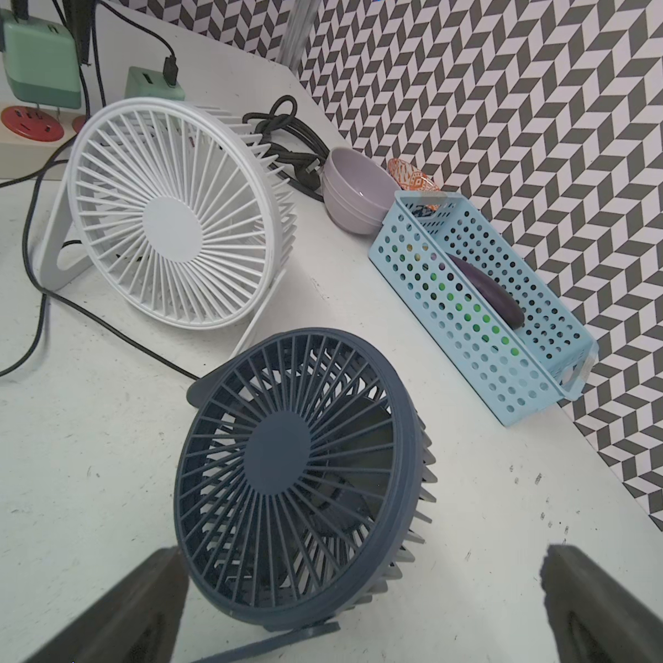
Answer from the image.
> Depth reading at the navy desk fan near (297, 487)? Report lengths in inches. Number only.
6.0
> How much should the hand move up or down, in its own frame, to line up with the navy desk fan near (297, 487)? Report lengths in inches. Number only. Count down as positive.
+1.2
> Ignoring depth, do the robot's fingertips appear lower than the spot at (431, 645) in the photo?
no
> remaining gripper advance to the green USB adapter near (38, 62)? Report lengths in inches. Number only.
10.1
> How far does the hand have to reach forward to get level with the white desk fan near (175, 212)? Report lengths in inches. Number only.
6.7
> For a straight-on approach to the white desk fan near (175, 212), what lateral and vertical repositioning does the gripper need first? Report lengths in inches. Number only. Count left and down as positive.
+4.1, -2.1
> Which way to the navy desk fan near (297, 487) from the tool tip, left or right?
left
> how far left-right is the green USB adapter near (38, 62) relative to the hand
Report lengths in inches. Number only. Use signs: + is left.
+8.7
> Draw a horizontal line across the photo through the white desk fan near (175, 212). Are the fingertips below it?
yes
